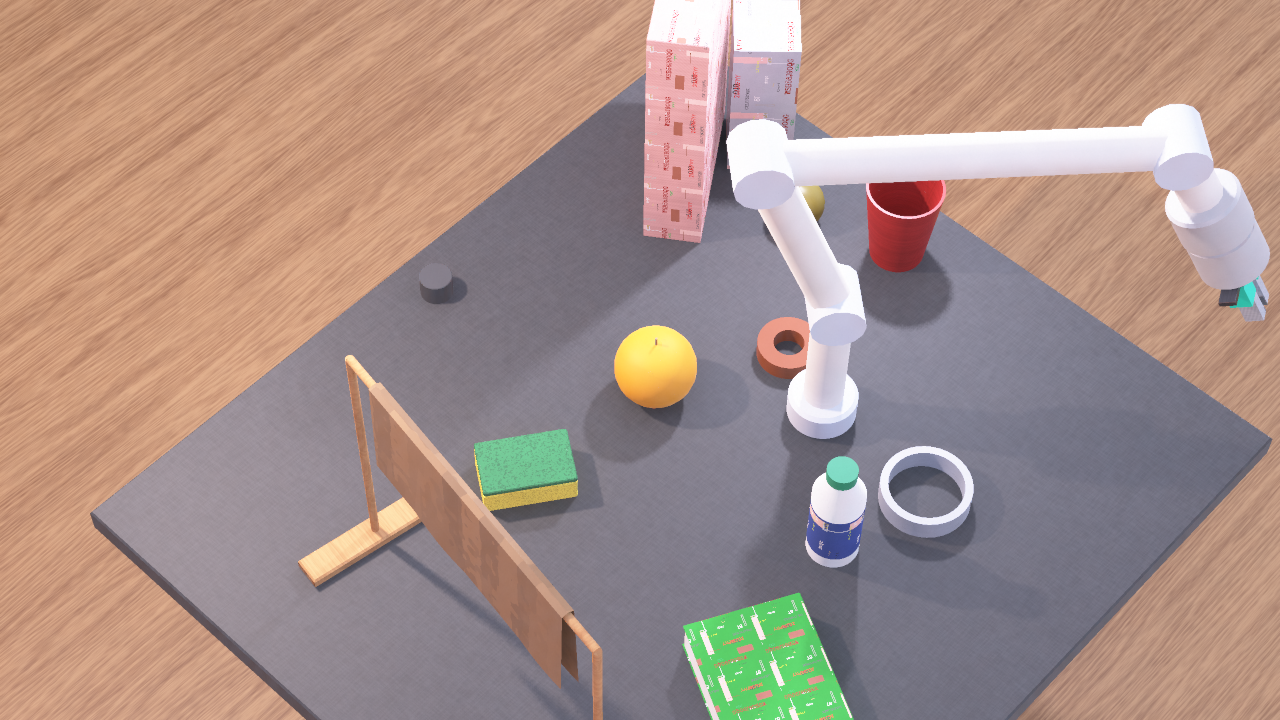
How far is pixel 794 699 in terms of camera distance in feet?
7.32

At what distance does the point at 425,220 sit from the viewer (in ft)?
11.30

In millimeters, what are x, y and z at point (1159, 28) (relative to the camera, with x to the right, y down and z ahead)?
(786, -502, 3674)

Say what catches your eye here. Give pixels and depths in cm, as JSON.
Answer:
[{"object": "bottle", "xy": [836, 514], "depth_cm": 228.0}, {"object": "sponge", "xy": [526, 469], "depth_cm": 237.8}]

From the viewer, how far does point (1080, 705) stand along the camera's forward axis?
9.858 ft

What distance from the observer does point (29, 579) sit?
3.10 m

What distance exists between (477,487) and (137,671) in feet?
2.67

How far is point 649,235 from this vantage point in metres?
2.59

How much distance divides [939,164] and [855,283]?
0.20 metres

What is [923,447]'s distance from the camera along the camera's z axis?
2410mm

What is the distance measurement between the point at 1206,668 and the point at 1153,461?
2.285ft

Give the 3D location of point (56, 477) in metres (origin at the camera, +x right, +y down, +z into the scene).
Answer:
(-0.766, 0.154, 3.187)

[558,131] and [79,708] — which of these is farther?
[558,131]

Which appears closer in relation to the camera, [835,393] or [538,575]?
[538,575]

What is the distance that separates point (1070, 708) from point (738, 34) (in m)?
1.01

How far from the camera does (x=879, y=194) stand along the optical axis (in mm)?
2547

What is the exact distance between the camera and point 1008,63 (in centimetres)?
362.9

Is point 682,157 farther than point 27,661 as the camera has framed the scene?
No
